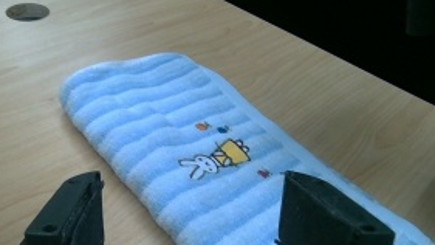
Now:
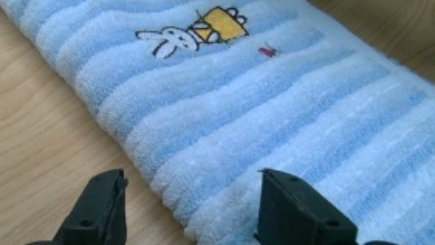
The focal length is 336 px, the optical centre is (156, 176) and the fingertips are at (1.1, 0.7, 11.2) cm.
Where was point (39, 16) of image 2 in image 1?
[114, 146]
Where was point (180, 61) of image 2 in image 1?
[208, 181]
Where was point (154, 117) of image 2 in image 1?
[195, 222]
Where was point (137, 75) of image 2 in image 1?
[182, 192]
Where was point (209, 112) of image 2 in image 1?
[229, 218]
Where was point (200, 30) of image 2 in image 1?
[218, 156]
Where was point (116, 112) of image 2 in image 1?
[171, 217]
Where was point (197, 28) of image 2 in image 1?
[216, 155]
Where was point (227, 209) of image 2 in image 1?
out of view
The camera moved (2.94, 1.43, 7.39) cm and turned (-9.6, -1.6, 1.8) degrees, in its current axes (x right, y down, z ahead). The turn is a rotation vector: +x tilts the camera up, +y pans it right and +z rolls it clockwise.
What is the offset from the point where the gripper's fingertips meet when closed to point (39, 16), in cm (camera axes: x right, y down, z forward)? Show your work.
In image 1: (114, 146)
Lens distortion: small
With the camera's turn undone = (114, 146) rotated by (9.6, 1.6, -1.8) degrees = (121, 89)
Disparity in x = 121 - 39 = 82 px
Pixels from centre = 121 - 156 = -35 px
Depth = (focal length · move right - pixels from centre · move ahead) / disparity = (336 · 2.94 - (-35) · 7.39) / 82 = (987.84 - (-258.65)) / 82 = 1246.49 / 82 = 15.2 cm
Right of the camera = (x - centre x) · depth / focal length = (39 - 156) · 15.2 / 336 = -5.3 cm
Down from the camera = (y - centre y) · depth / focal length = (16 - 176) · 15.2 / 336 = -7.2 cm
From the fingertips = (right, down, depth) - fingertips = (-5.3, -7.2, 15.2) - (1.1, 0.7, 11.2) = (-6.4, -7.9, 4.0) cm
If I closed now, would that point be between the fingertips? no
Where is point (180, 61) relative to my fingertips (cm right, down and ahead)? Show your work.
In image 1: (208, 181)
Lens distortion: small
With the camera's turn undone = (208, 181) rotated by (9.6, 1.6, -1.8) degrees = (218, 122)
Disparity in y = 122 - 61 = 61 px
Pixels from centre = 122 - 176 = -54 px
Depth = (focal length · move down - pixels from centre · move ahead) / disparity = (336 · 1.43 - (-54) · 7.39) / 61 = (480.48 - (-399.06)) / 61 = 879.54 / 61 = 14.4 cm
Right of the camera = (x - centre x) · depth / focal length = (180 - 156) · 14.4 / 336 = 1.0 cm
Down from the camera = (y - centre y) · depth / focal length = (61 - 176) · 14.4 / 336 = -4.9 cm
From the fingertips = (right, down, depth) - fingertips = (1.0, -4.9, 14.4) - (1.1, 0.7, 11.2) = (-0.1, -5.6, 3.2) cm
If I closed now, would that point be between the fingertips? no
